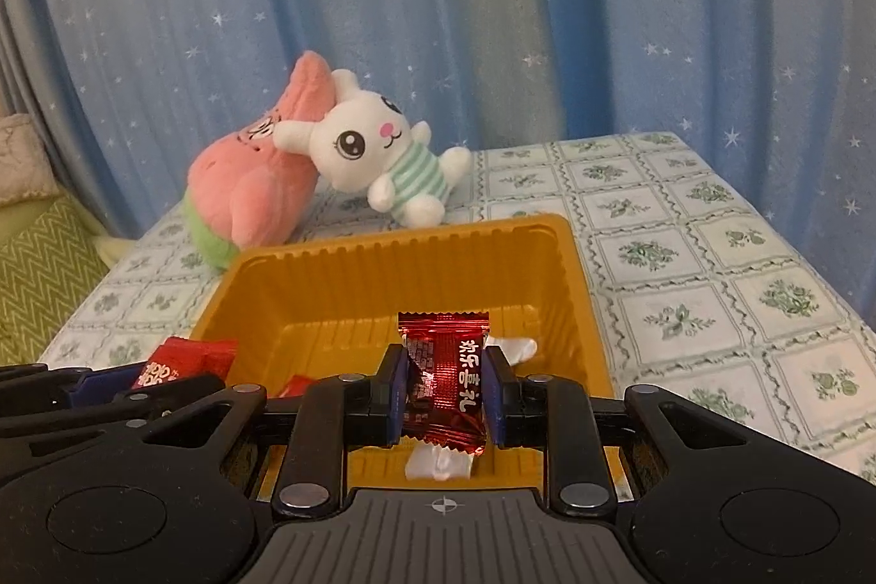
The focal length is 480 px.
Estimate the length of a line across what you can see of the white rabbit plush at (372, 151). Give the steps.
Real size ~ 10.3 cm
Edge pixels: (345, 192), (400, 110)
Size in the image = sqrt((400 - 345)**2 + (192 - 110)**2) = 99 px
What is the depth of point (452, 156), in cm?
51.0
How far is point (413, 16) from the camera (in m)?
0.69
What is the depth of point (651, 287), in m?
0.36
